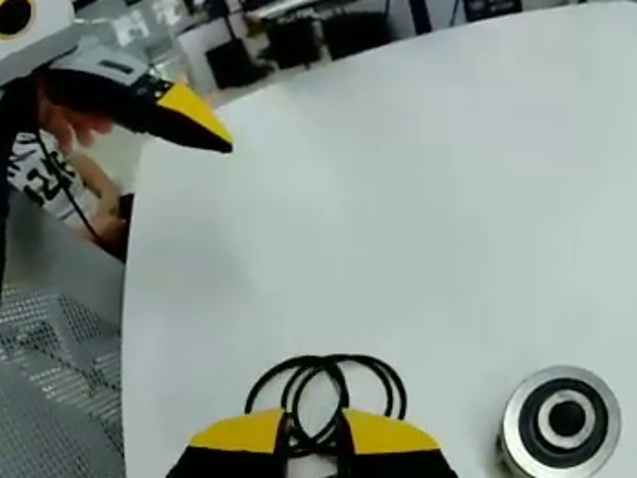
What's the depth to pixel (462, 212)?
20.8 cm

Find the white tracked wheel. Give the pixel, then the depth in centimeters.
no white tracked wheel in view

Point to the bare metal wheel, then give the depth in centimeters.
(563, 429), 9.2 cm

